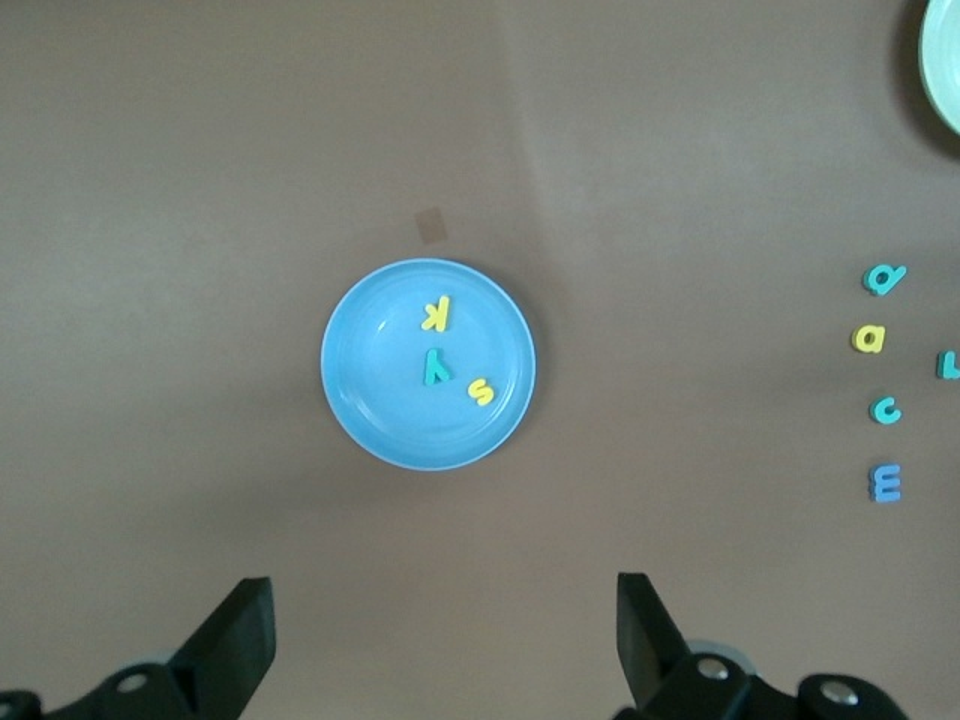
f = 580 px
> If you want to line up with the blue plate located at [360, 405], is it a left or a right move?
Left.
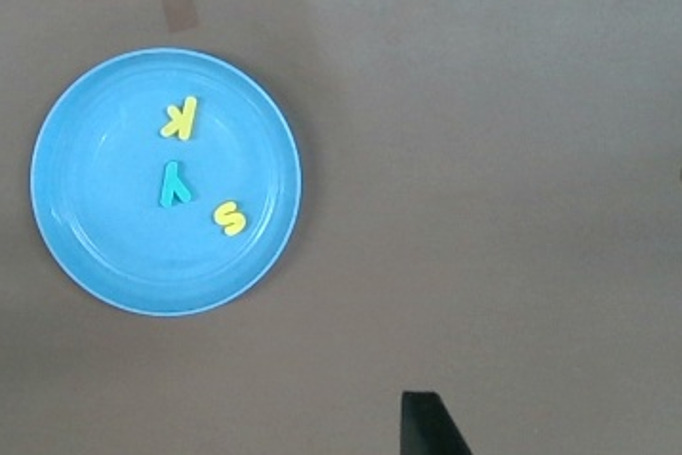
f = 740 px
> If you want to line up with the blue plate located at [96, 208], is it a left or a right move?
Left.
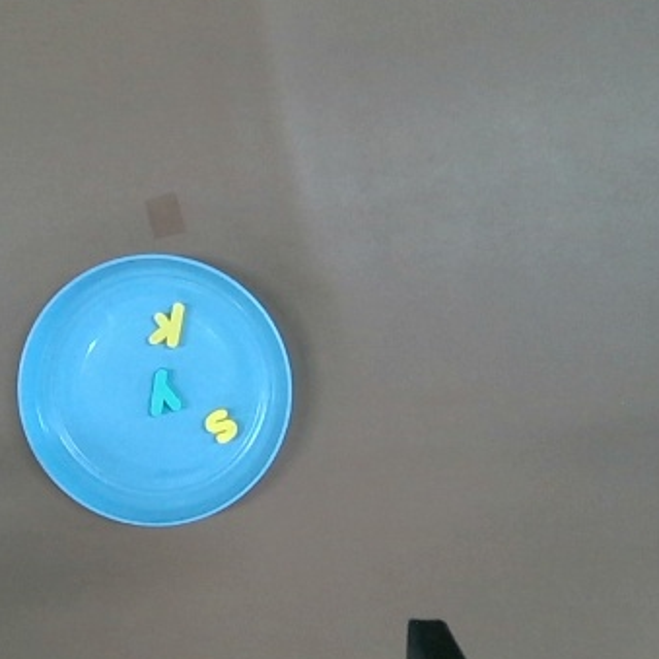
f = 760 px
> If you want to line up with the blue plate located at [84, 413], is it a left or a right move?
Left.
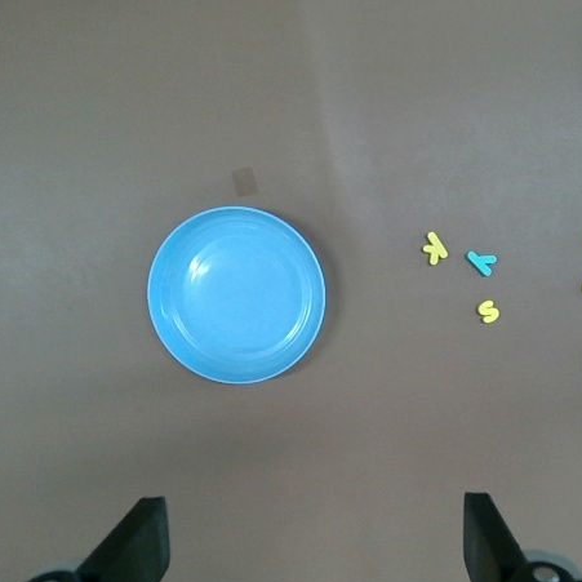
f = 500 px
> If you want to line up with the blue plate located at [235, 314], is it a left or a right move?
Left.
